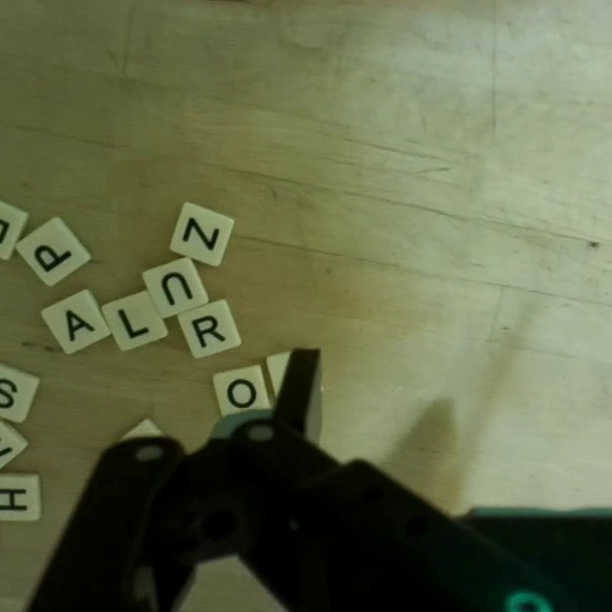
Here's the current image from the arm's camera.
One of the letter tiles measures 18 millimeters across.
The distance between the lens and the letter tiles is 230 millimeters.
